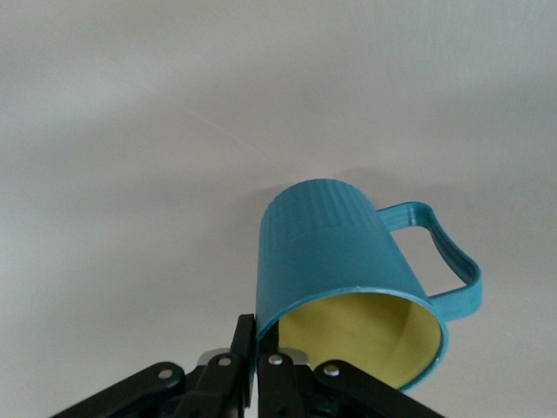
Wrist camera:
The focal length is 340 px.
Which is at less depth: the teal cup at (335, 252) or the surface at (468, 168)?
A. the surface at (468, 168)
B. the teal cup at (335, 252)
B. the teal cup at (335, 252)
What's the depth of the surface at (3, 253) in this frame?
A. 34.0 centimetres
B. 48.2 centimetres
A. 34.0 centimetres
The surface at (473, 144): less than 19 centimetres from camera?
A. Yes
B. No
B. No
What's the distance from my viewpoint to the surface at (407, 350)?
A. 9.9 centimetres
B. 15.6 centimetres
B. 15.6 centimetres
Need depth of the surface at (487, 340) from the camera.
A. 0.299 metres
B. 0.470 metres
A. 0.299 metres
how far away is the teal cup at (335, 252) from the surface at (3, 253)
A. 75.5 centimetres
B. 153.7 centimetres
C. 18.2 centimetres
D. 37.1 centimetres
D. 37.1 centimetres
